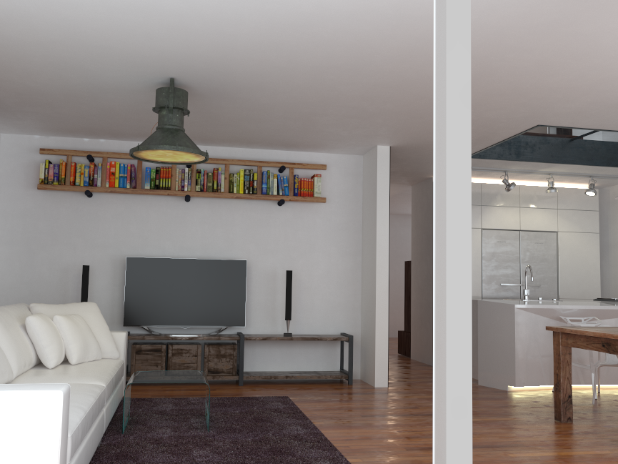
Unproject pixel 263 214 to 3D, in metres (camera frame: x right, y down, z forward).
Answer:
(-0.50, -0.19, 6.94)

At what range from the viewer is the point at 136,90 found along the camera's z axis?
492 centimetres

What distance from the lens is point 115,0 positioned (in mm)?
3345

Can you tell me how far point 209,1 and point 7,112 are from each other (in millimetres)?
3184

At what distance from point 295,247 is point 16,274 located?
2.88 metres

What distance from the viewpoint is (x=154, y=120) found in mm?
5831

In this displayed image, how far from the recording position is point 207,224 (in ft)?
22.3

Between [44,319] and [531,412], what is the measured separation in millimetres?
3941

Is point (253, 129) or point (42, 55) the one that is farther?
point (253, 129)

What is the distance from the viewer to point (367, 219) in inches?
274

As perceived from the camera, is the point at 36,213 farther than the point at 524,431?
Yes

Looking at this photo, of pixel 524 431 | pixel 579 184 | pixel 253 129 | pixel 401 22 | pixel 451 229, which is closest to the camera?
pixel 451 229

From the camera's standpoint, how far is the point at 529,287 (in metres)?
8.58

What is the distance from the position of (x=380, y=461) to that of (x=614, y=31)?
111 inches

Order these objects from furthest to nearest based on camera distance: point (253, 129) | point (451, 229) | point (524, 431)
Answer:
point (253, 129), point (524, 431), point (451, 229)

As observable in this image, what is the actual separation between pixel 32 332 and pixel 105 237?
7.74 feet

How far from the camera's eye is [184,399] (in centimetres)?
548

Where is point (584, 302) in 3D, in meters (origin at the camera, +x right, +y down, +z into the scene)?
(3.02, 0.77, 6.96)

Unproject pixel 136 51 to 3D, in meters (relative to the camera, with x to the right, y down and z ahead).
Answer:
(-1.12, -1.17, 4.08)

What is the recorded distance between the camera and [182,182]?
6.63 m

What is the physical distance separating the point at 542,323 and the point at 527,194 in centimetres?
265

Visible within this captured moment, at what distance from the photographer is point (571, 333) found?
489 cm
